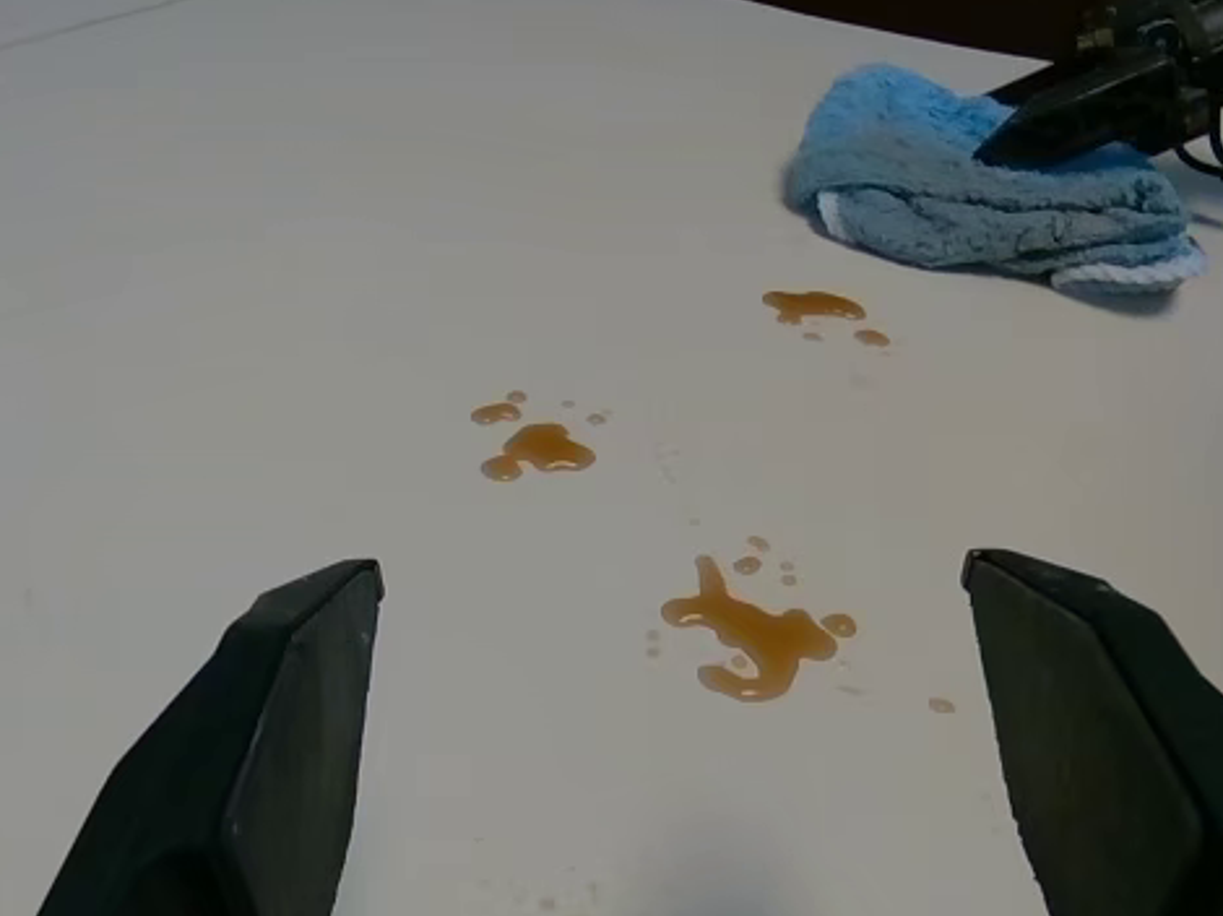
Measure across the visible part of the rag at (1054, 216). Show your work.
Actual size ≈ 17.4 cm
Edge pixels: (804, 133), (1207, 267)
Size in the image = √((1207 − 804)² + (267 − 133)²) = 425 px
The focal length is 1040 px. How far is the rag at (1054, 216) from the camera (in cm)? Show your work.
Distance from the camera = focal length × actual size / size in the image = 1040 × 17.4 / 425 = 42.6 cm
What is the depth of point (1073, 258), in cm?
41.0
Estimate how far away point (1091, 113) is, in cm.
42.6
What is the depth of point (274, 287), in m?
0.343
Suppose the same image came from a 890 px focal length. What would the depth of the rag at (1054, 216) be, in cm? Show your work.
Distance from the camera = focal length × actual size / size in the image = 890 × 17.4 / 425 = 36.4 cm
